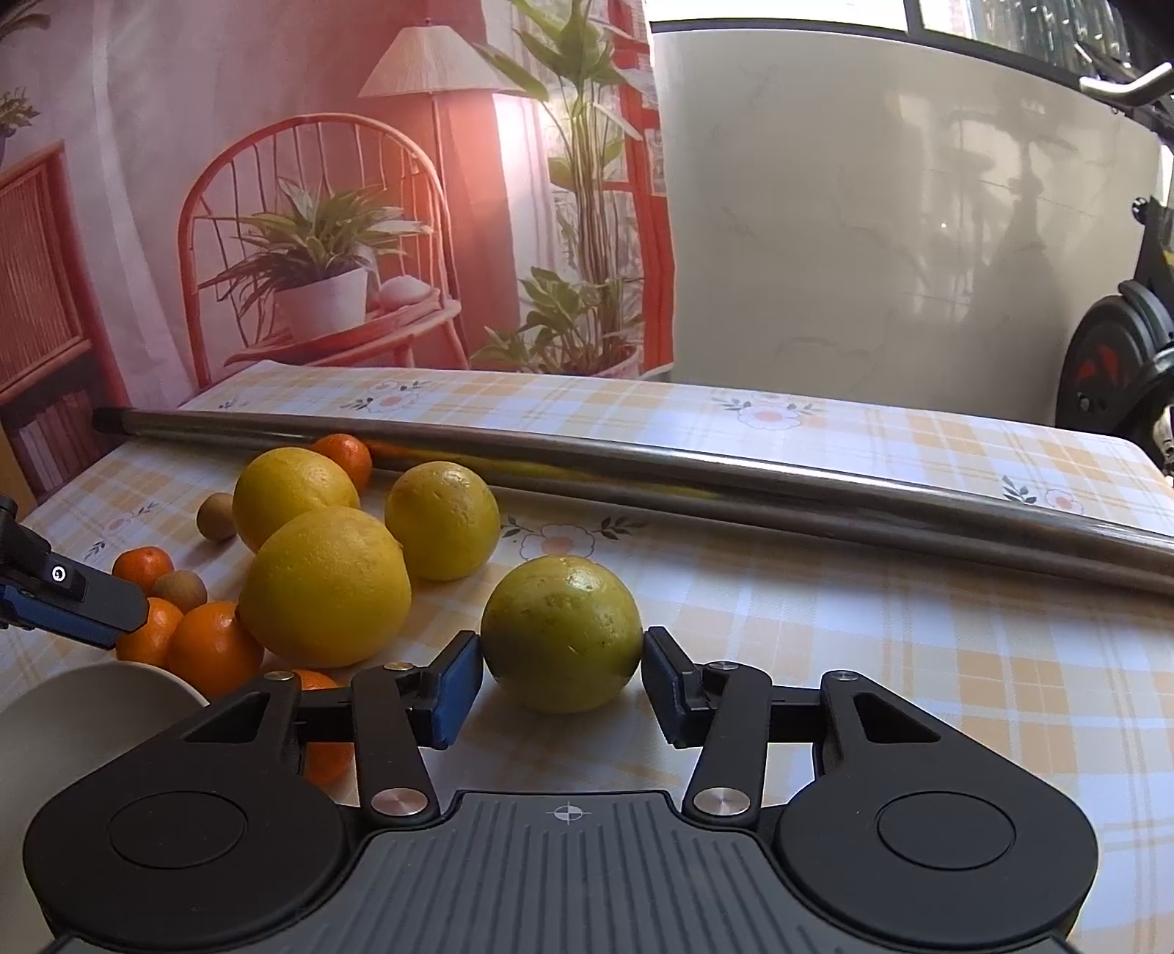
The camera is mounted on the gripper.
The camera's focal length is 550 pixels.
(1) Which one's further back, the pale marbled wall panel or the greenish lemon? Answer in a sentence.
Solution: I'd go with the pale marbled wall panel.
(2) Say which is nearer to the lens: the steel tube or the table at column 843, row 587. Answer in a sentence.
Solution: It looks like the table is nearer.
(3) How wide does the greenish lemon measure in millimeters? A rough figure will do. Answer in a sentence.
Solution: I'd say 40 mm.
